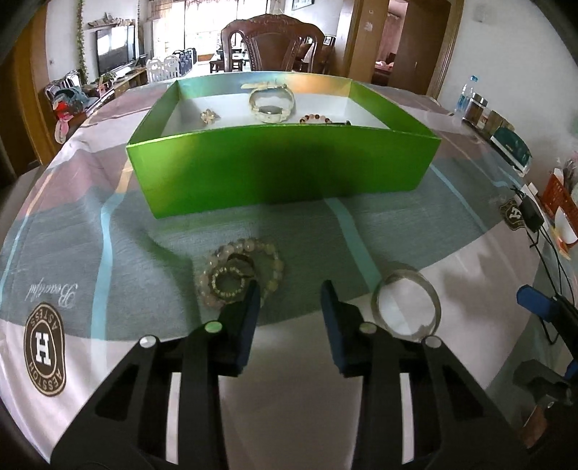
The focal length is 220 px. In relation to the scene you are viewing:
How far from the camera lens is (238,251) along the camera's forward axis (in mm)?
154

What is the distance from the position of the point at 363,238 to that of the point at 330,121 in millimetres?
218

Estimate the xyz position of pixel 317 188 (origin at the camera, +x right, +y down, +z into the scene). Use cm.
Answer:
(2.4, -3.4, 18.7)

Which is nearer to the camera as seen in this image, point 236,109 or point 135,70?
point 236,109

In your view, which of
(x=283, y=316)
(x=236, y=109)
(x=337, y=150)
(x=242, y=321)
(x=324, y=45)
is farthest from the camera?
(x=324, y=45)

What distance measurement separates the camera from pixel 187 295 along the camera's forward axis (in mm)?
127

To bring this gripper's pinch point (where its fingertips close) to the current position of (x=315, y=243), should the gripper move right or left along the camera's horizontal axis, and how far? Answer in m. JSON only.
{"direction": "right", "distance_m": 0.020}

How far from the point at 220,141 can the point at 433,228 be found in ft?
0.695

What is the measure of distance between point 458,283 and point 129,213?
0.994 ft

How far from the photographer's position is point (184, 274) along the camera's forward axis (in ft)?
0.447

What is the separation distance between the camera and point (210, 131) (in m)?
0.121

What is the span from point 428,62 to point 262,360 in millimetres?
3407

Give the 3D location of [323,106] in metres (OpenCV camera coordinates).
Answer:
(0.054, -0.197, 0.316)

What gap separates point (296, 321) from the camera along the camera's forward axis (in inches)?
5.04

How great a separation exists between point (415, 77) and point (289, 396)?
11.316 feet

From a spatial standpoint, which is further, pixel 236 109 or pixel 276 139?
pixel 236 109

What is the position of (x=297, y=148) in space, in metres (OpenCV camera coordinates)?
(0.006, -0.057, 0.148)

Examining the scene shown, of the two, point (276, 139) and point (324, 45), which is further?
point (324, 45)

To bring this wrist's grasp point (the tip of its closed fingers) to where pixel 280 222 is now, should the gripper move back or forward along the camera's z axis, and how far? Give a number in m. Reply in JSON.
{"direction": "forward", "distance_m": 0.045}

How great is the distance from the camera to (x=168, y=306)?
0.121 meters

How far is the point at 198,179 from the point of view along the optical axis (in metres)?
0.146

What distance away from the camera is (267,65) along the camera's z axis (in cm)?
76.7

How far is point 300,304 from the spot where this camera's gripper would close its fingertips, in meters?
0.016

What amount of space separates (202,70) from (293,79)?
16.317 ft

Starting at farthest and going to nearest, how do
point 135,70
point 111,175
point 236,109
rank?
point 135,70 → point 236,109 → point 111,175

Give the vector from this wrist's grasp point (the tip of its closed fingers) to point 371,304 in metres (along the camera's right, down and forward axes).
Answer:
(0.057, 0.017, 0.009)

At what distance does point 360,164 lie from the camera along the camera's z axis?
17.6cm
